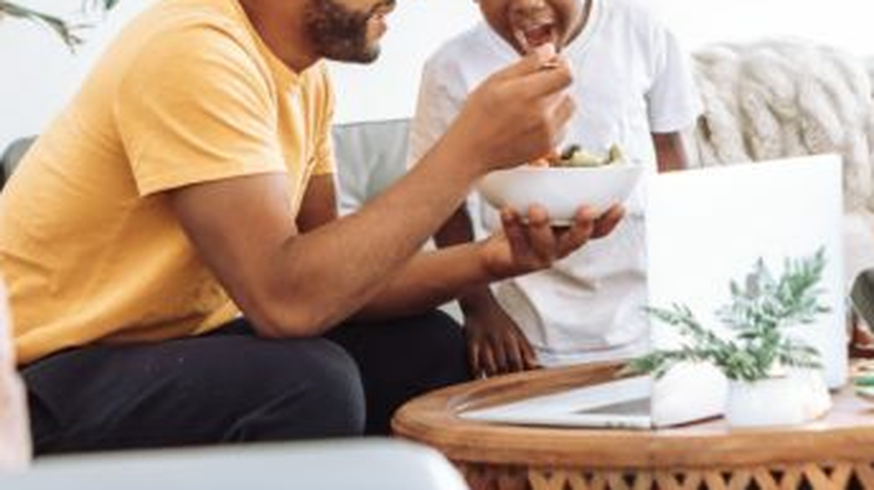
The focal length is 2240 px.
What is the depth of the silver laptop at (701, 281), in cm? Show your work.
Edge pixels: (810, 156), (810, 419)
Physical size ~ 23.7 cm
Apparent size = 419 - 156 = 263 px
Distance = focal length * physical size / apparent size = 2240 * 23.7 / 263 = 201.9 cm
